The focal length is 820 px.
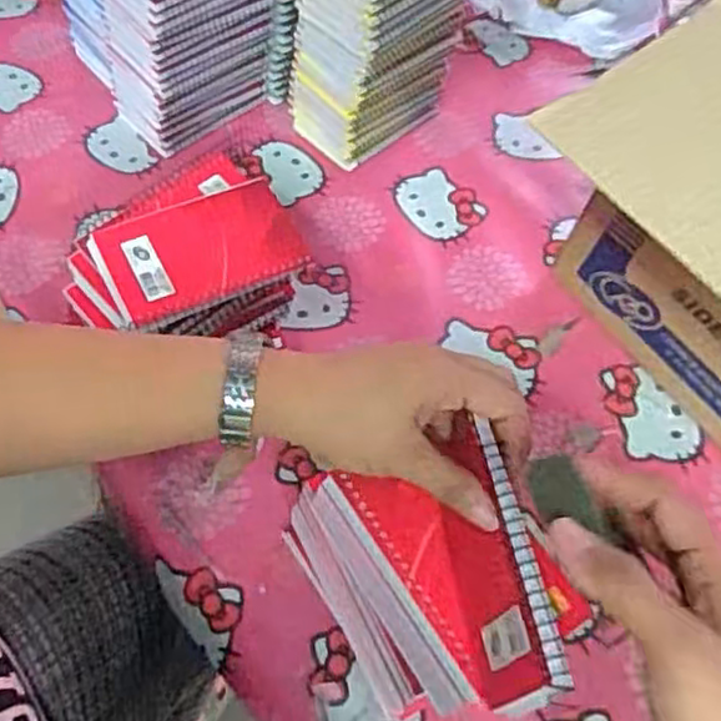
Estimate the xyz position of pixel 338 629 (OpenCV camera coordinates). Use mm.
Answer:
(-21, 170, 583)

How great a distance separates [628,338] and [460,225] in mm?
168

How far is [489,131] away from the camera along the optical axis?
838 mm

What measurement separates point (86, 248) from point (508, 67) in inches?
21.86

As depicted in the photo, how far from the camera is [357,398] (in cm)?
40.6

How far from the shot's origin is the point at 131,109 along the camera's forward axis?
0.757 meters

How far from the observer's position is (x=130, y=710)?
0.595 metres

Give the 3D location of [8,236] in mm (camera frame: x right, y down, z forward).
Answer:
(-315, -111, 679)

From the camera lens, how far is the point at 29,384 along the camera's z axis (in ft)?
1.268

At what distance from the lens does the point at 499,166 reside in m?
0.820

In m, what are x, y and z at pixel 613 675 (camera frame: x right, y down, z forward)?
(0.152, 0.192, 0.603)

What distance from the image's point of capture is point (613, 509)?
40.3cm

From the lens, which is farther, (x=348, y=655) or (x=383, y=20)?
(x=383, y=20)

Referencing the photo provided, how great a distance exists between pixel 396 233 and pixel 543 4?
0.370 m

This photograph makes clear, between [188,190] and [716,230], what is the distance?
0.321 m

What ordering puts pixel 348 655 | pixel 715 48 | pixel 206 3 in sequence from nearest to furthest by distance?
pixel 715 48, pixel 348 655, pixel 206 3

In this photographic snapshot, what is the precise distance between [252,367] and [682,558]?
0.200 metres

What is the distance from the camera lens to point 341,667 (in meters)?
0.572

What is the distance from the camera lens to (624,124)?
1.578 feet

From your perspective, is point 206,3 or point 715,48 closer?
point 715,48

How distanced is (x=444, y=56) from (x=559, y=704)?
21.24 inches

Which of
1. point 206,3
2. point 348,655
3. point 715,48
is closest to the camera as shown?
point 715,48
